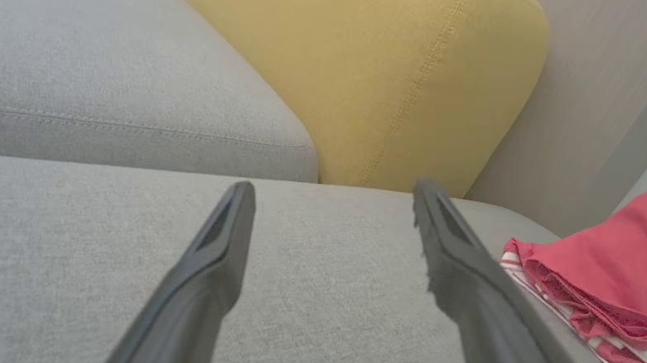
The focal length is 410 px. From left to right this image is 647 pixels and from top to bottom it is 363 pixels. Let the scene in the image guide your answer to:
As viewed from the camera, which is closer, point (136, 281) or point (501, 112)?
point (136, 281)

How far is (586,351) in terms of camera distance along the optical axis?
31.8 centimetres

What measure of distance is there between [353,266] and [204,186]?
135mm

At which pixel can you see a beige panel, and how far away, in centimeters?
(596, 7), 65.0 centimeters

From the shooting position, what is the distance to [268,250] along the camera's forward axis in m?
0.273

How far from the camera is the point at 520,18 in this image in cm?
58.1

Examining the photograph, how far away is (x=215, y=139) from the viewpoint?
1.631 ft

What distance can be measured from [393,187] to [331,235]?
0.347 metres

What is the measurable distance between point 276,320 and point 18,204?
0.157m

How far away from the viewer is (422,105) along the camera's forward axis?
1.904 ft

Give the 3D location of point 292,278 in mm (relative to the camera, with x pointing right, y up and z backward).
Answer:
(-19, -60, -254)

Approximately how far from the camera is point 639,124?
0.616 meters

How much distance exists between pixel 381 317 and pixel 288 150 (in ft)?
1.165

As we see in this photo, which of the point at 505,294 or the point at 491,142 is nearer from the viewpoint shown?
the point at 505,294

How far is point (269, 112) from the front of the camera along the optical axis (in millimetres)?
597

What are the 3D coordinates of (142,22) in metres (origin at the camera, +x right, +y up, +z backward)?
(-0.295, 0.259, -0.647)

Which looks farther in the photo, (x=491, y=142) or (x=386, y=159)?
(x=491, y=142)

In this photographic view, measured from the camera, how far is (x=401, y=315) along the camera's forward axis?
262 millimetres

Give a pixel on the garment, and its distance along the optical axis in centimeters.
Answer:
(628, 265), 34.1 centimeters
